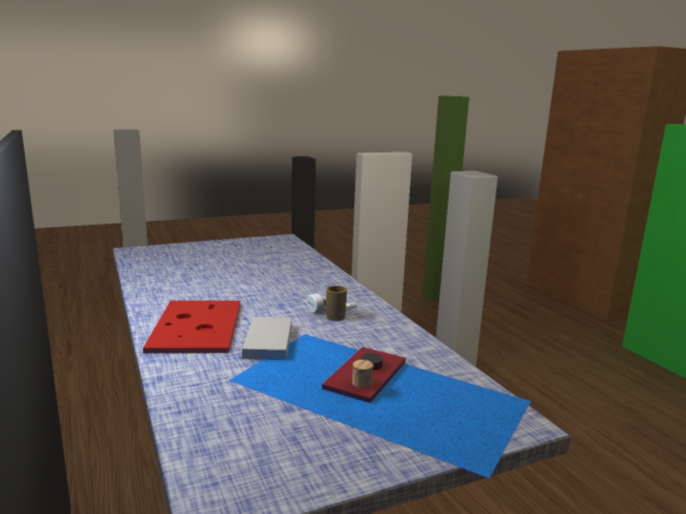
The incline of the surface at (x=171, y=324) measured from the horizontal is 2 degrees.
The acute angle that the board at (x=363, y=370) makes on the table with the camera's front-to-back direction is 26 degrees.
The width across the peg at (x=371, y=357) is 3.6cm.
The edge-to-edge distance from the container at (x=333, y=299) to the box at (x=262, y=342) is 7.8cm.
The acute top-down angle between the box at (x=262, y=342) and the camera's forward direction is 1 degree.
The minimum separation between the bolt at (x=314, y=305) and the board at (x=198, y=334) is 13.6cm.
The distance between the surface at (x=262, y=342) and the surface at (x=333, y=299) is 18.7cm.
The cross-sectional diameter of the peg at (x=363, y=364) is 3.0cm.
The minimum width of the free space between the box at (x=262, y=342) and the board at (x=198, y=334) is 2.6cm.
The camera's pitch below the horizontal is 17 degrees.
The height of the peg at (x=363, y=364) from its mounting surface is 3.2cm.
